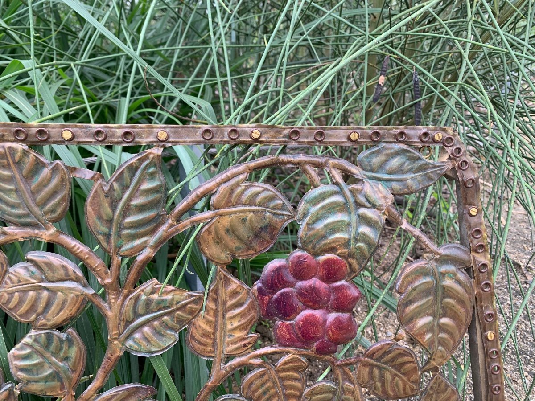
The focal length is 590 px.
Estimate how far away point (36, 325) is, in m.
0.475
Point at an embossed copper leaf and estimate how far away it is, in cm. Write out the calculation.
Pixel: (437, 301)
Edges: (430, 368), (443, 245)
Size in the image = sqrt((443 - 430)^2 + (368 - 245)^2) = 124 px
Physical size: about 10.8 cm
Distance from the camera = focal length * physical size / size in the image = 590 * 10.8 / 124 = 51.4 cm
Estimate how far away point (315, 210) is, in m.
0.489
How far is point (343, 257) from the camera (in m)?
0.500
